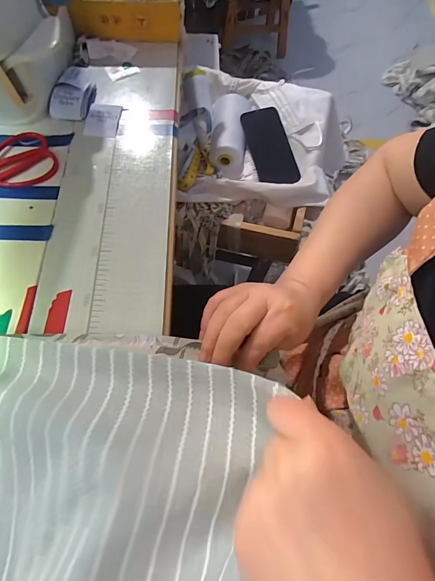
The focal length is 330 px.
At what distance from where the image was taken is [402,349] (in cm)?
24.0

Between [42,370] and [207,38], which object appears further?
[207,38]

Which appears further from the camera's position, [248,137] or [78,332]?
[248,137]

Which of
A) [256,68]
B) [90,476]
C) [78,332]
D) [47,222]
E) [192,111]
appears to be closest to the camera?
[90,476]

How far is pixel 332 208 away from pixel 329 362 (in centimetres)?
17.5

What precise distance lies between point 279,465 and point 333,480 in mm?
25

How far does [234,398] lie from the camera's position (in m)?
0.236

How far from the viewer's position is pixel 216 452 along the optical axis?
22.4 centimetres

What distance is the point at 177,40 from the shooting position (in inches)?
16.69

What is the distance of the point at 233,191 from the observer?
580 mm

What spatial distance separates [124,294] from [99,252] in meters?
0.051

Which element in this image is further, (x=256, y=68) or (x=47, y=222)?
(x=256, y=68)

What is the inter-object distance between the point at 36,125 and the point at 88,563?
0.404 m

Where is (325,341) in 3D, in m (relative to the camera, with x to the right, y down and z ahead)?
(0.136, 0.061, 0.441)

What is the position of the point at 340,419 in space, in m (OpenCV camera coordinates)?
(0.120, 0.124, 0.352)

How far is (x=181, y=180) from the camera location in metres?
0.600

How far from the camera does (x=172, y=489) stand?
0.213 metres

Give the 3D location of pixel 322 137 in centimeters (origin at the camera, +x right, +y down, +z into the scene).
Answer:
(20.4, -30.2, 63.1)

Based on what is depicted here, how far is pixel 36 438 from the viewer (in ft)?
0.776

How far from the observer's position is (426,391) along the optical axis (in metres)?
0.223

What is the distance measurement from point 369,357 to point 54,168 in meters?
0.354

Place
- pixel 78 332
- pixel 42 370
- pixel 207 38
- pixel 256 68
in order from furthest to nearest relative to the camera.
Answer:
1. pixel 256 68
2. pixel 207 38
3. pixel 78 332
4. pixel 42 370

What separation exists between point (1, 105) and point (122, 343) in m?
0.302
